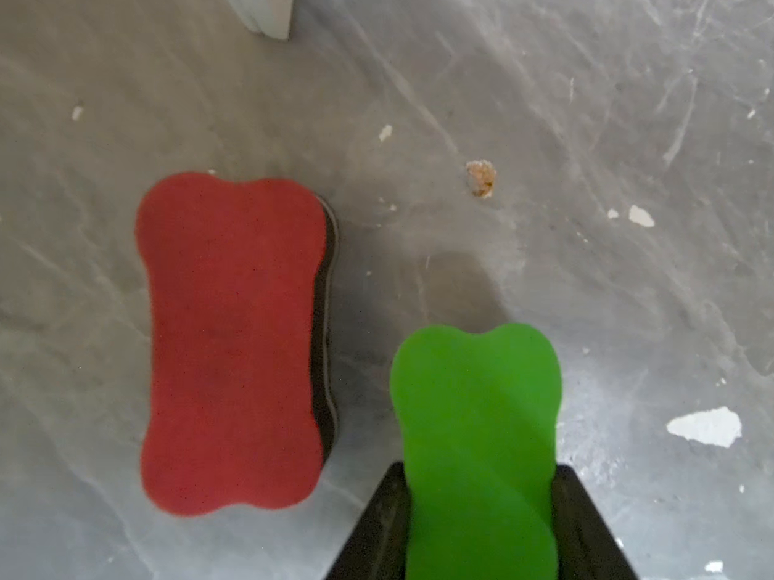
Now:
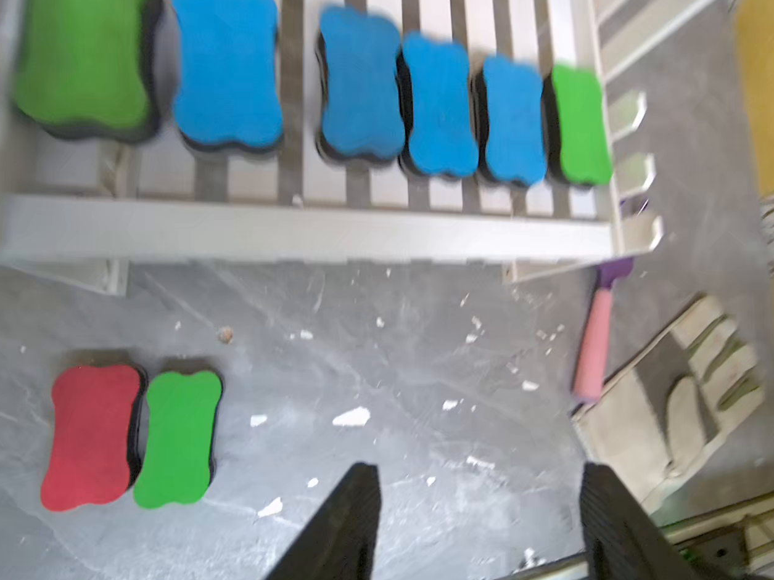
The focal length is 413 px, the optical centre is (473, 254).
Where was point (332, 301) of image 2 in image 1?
[704, 149]
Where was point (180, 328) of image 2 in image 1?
[390, 139]
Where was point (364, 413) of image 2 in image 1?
[730, 423]
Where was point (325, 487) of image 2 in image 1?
[634, 563]
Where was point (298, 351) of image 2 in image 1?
[621, 252]
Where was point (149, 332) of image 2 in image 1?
[328, 134]
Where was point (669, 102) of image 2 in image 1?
out of view
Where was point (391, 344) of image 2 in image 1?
out of view
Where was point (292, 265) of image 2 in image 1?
[633, 40]
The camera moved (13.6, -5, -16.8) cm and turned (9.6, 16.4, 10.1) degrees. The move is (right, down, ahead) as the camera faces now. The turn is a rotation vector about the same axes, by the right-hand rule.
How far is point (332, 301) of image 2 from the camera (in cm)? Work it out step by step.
Match in image 1: (704, 149)
Lens distortion: small
With the camera's turn undone = (704, 149) rotated by (-9.6, -16.4, -10.1) degrees = (550, 203)
Shift in x = 550 − 332 = 218 px
Pixels from centre = 550 − 473 = 77 px
Depth = (focal length × move right − pixels from centre × move ahead) / shift = (413 × 13.6 − 77 × (-16.8)) / 218 = (5616.8 − (-1293.6)) / 218 = 6910.4 / 218 = 31.7 cm
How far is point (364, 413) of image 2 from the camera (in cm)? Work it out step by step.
Match in image 1: (730, 423)
Lens distortion: small, but non-square pixels can throw off triangulation
Estimated depth ≈ 31.2 cm
